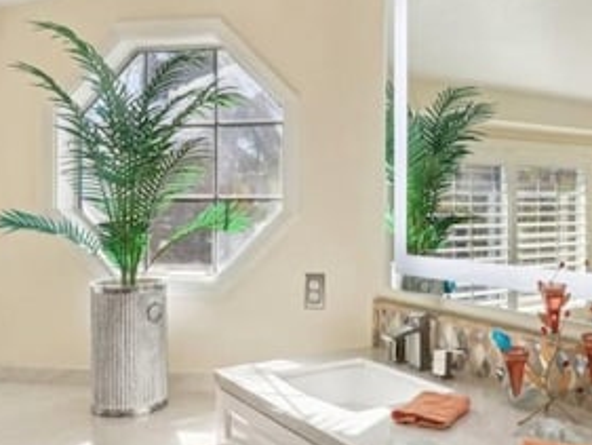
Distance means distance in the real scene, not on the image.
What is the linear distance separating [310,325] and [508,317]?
0.93m

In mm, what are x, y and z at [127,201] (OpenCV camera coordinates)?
(-591, -73, 2379)

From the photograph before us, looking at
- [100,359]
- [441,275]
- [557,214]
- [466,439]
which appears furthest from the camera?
[100,359]

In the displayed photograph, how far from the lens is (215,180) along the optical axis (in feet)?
8.96

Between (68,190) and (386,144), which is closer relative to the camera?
(386,144)

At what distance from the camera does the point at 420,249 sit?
81.0 inches

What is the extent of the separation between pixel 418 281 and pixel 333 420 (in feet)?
2.52

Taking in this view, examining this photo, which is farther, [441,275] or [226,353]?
[226,353]

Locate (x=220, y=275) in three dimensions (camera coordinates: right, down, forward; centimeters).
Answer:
(-29, 22, 261)

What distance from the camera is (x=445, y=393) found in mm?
1546

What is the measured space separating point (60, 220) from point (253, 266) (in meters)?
0.90

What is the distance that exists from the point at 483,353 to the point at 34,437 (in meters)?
1.51

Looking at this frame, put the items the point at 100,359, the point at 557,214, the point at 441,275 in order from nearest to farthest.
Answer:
the point at 557,214, the point at 441,275, the point at 100,359

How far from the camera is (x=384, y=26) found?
2.20 meters

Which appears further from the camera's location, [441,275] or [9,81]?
[9,81]

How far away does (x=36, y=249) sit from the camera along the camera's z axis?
2.89 m

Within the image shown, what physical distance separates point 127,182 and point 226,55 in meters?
0.73

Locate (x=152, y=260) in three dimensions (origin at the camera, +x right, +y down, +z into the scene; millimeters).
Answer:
(-564, 159, 2658)

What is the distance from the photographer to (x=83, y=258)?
282cm

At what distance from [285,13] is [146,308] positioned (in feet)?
4.14

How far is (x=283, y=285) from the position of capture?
2.50 meters

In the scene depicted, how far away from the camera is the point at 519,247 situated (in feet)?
5.46

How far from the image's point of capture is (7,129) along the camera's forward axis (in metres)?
2.94
